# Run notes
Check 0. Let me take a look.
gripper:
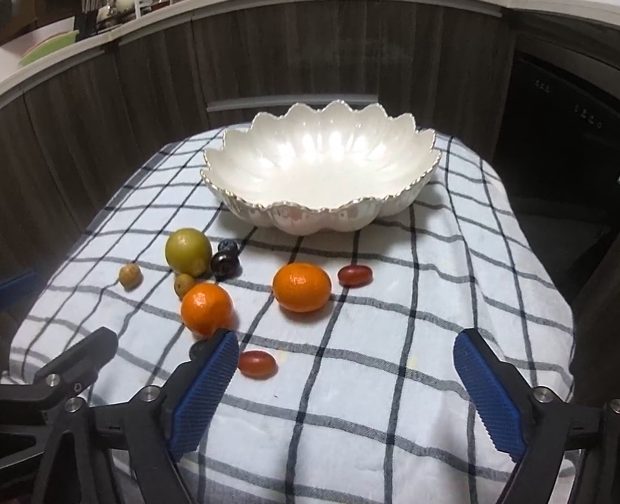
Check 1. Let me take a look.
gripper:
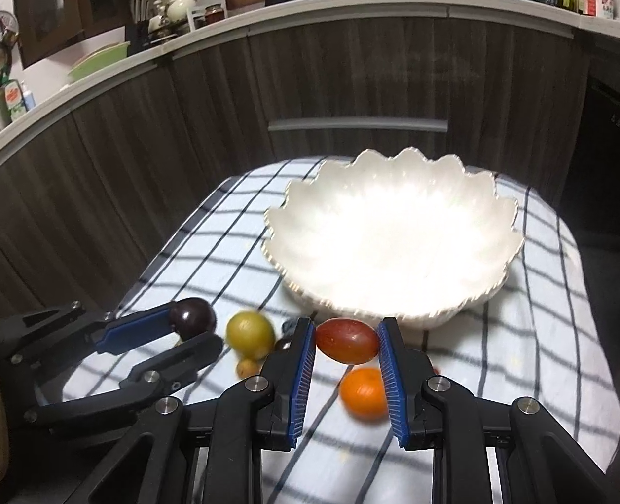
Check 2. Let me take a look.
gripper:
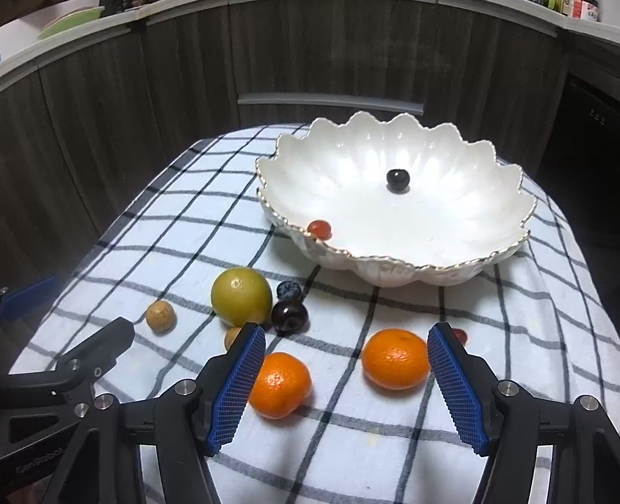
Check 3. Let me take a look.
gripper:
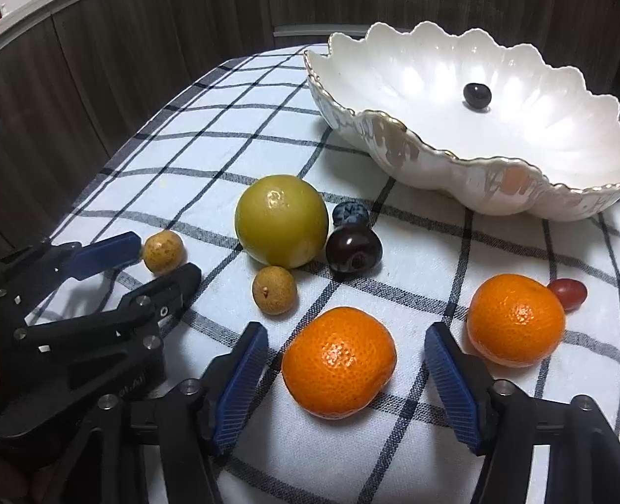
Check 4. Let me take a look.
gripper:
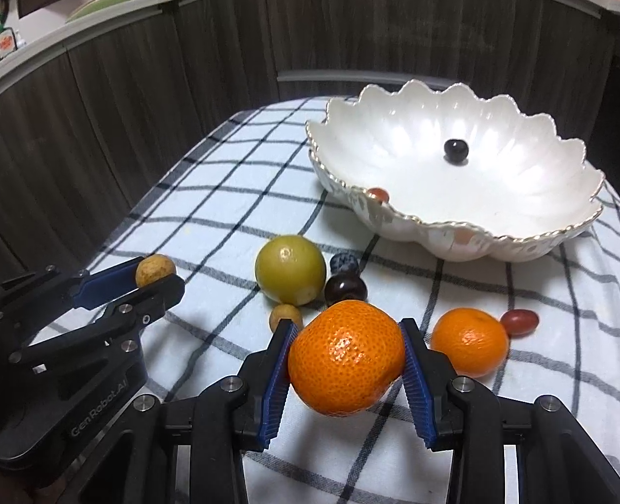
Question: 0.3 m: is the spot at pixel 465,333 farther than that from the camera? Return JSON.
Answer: {"estimate": false}

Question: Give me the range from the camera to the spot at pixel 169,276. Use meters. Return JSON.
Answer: {"estimate_m": 0.161}

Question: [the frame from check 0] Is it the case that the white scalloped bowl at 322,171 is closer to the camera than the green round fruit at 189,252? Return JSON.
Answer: {"estimate": false}

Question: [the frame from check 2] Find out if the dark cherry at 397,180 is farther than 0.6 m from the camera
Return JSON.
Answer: {"estimate": false}

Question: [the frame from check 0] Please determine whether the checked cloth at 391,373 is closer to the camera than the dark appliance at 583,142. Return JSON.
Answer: {"estimate": true}

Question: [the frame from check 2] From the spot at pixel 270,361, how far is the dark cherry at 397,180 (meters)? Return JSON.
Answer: {"estimate_m": 0.253}

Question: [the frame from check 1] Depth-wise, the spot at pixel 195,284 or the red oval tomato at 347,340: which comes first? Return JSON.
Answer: {"estimate": "red oval tomato at 347,340"}

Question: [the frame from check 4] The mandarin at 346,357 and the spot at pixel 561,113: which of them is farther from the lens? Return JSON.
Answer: {"estimate": "spot at pixel 561,113"}

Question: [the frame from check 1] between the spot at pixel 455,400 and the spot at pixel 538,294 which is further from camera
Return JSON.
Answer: {"estimate": "spot at pixel 538,294"}

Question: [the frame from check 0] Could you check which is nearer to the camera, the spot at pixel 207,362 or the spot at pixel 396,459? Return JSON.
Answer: {"estimate": "spot at pixel 207,362"}

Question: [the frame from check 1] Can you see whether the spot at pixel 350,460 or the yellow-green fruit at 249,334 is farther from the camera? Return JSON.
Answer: {"estimate": "yellow-green fruit at 249,334"}

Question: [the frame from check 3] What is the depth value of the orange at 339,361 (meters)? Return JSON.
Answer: {"estimate_m": 0.094}

